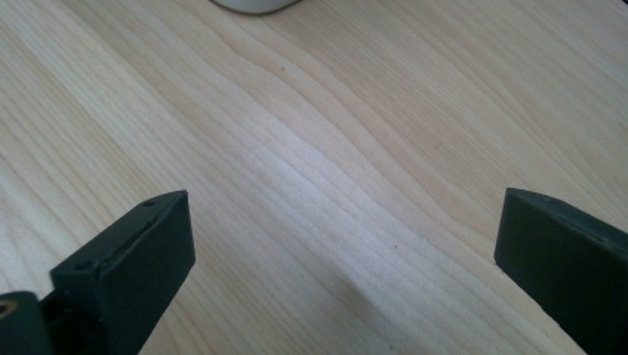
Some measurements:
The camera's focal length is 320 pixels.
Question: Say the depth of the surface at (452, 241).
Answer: 14.7 cm

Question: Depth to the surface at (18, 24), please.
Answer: 12.9 cm

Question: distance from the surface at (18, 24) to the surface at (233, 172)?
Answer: 10.5 cm

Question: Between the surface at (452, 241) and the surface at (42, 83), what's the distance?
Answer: 18.2 cm

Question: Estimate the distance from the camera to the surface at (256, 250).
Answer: 12.0 cm

